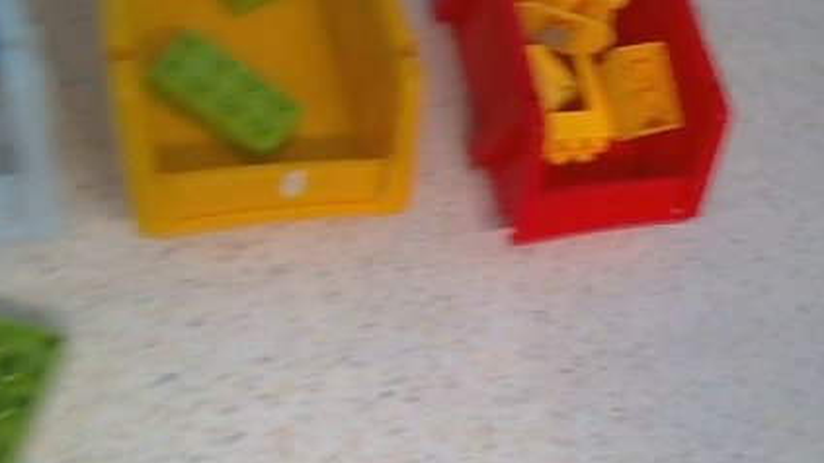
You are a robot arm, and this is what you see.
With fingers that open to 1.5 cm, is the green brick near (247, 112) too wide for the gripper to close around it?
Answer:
Yes.
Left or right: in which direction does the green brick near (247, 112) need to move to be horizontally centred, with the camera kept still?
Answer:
Right.
